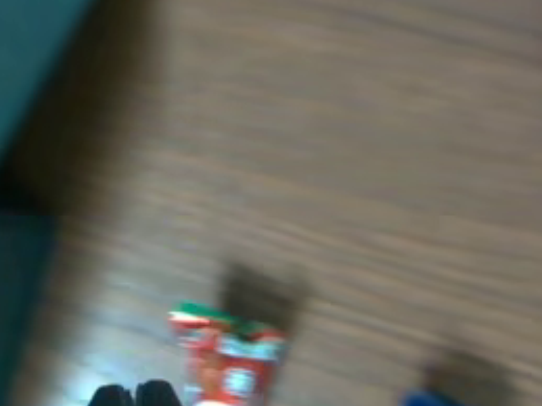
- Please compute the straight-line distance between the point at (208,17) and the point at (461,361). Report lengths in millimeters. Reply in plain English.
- Approximately 164mm.
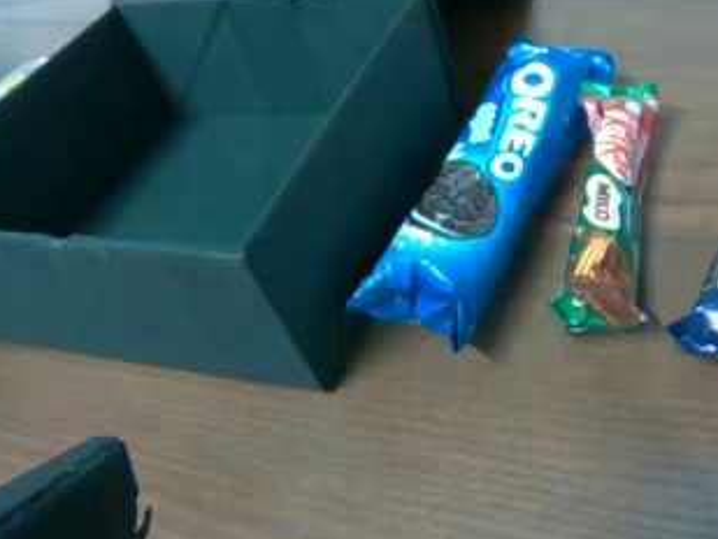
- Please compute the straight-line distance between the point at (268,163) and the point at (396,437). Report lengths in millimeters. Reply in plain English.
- Approximately 197mm.
